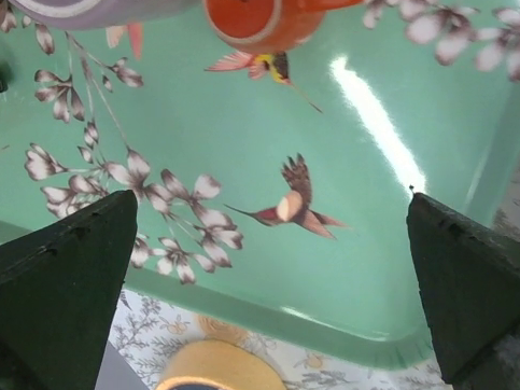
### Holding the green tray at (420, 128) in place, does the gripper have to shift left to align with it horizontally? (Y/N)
N

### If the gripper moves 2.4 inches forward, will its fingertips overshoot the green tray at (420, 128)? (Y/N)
N

